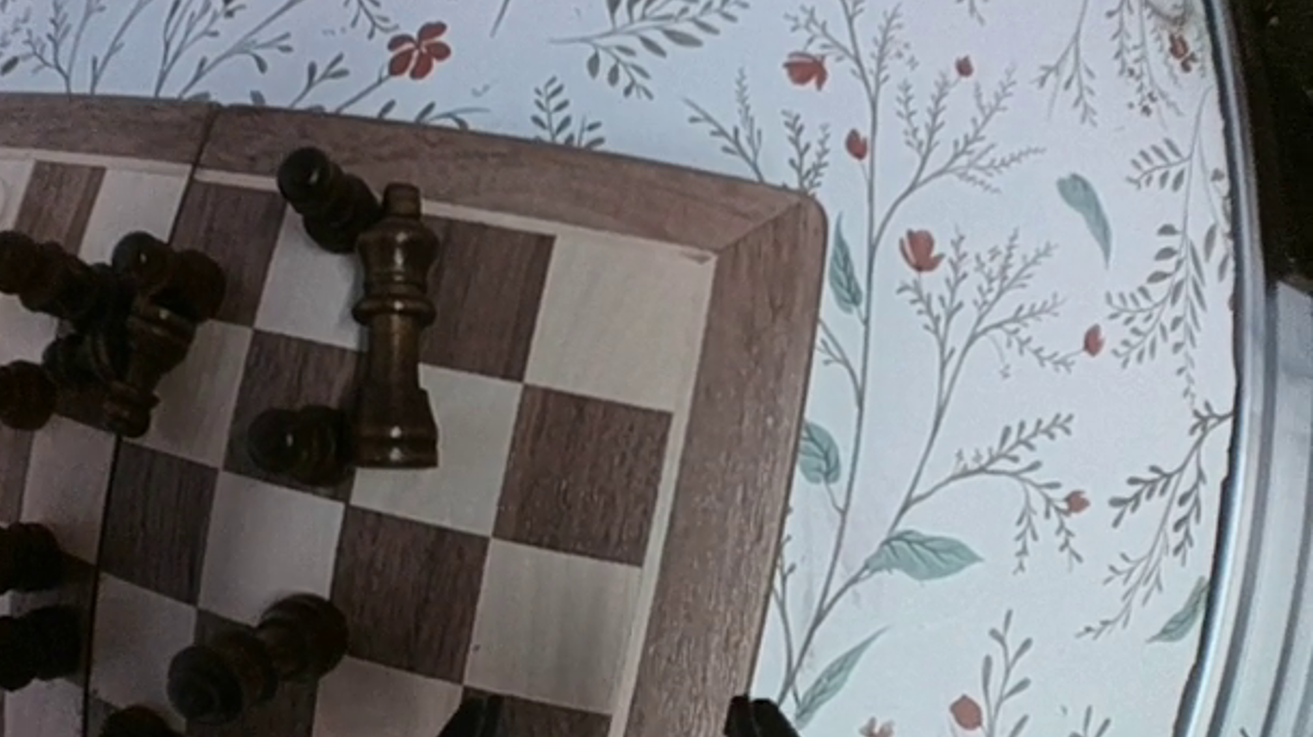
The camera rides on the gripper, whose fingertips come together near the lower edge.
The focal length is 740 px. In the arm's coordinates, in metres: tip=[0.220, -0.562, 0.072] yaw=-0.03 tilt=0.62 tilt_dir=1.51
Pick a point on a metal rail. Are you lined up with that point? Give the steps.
Metal rail: pixel (1227, 565)
Spot straight below the gripper: (614, 664)
Offset right in the picture ≈ 0.182 m
Offset up in the picture ≈ 0.002 m
Picture right, in the arm's axes = (cos(yaw), sin(yaw)) = (cos(-0.03), sin(-0.03)) = (1.000, -0.030)
Picture up, in the arm's axes = (-sin(yaw), cos(yaw)) = (0.030, 1.000)
Move = offset right * picture right + offset up * picture up = 0.182 * (1.000, -0.030) + 0.002 * (0.030, 1.000) = (0.182, -0.003) m
Target = tip + move = (0.220, -0.562) + (0.182, -0.003) = (0.402, -0.565) m
Distance to move = sqrt(0.182^2 + (-0.003)^2) = 0.182 m
Lined up (within 0.02 m)? 0.182 >= 0.02, so no
